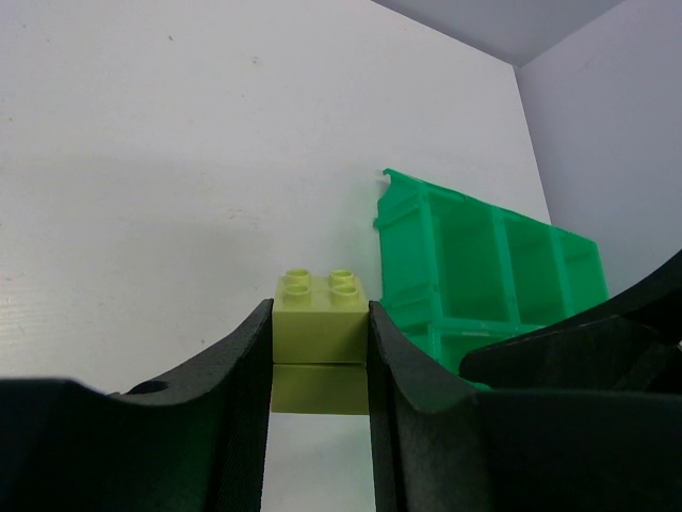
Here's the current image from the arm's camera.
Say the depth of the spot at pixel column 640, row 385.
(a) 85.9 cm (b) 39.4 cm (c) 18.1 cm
c

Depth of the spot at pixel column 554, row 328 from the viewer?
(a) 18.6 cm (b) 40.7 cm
a

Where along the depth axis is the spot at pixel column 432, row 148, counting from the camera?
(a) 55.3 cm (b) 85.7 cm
a

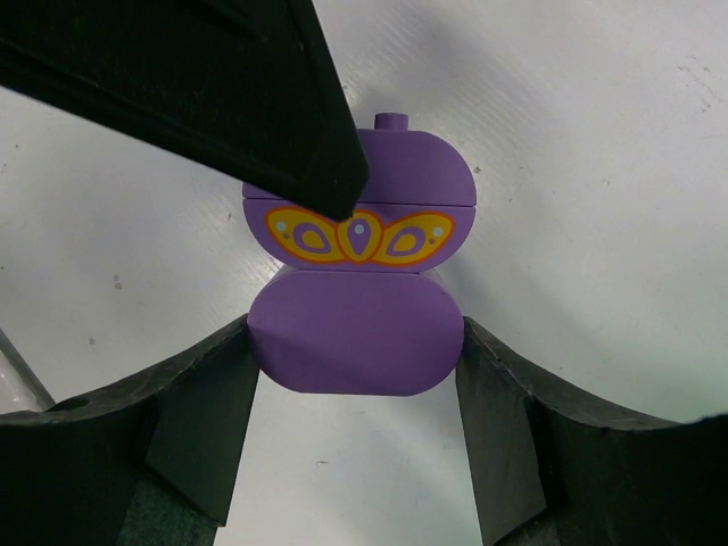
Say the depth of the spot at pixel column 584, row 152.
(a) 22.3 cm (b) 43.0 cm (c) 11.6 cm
a

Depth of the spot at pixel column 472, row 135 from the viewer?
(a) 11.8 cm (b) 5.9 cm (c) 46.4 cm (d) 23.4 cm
d

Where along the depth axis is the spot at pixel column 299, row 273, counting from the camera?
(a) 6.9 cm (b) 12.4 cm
b

